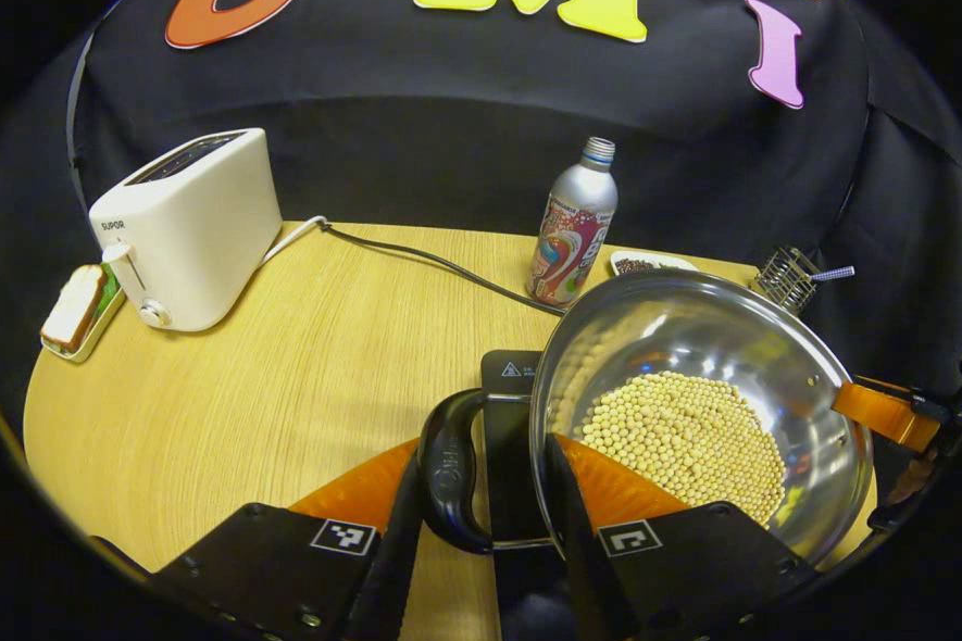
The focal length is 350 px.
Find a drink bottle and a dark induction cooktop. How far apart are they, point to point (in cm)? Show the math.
Drink bottle: at (575, 226), depth ≈ 27.5 cm
Dark induction cooktop: at (510, 379), depth ≈ 20.8 cm
Difference in the image plane ≈ 13.6 cm
Depth difference = 27.5 − 20.8 = 6.7 cm
Straight-line distance = √(difference in the image plane² + depth difference²) = √(13.6² + 6.7²) = 15.2 cm
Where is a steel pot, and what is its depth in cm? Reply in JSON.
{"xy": [707, 400], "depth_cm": 21.5}
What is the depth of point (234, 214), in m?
0.256
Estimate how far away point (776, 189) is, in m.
0.494
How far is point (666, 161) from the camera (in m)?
0.492
